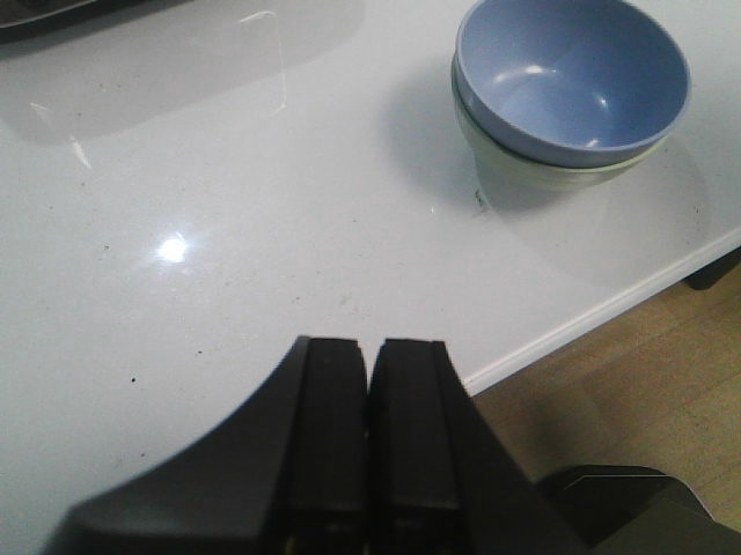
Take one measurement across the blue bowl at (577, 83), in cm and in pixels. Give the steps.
True span ≈ 13.0 cm
Edge pixels: (456, 83), (689, 83)
Span in the image = 689 - 456 = 233 px
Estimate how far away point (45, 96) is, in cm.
40.4
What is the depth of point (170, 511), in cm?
6.3
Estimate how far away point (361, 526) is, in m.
0.071
